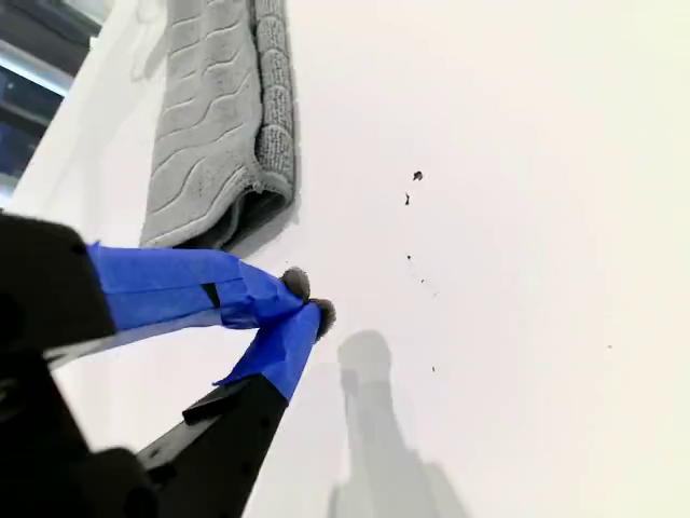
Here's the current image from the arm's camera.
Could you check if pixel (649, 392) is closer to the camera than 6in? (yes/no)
Yes.

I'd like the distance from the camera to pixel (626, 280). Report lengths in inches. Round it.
4in.

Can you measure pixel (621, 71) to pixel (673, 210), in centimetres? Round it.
4cm.

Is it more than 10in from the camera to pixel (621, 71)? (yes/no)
No.

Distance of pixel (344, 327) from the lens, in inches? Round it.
6in.

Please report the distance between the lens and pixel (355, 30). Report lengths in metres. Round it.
0.21m.

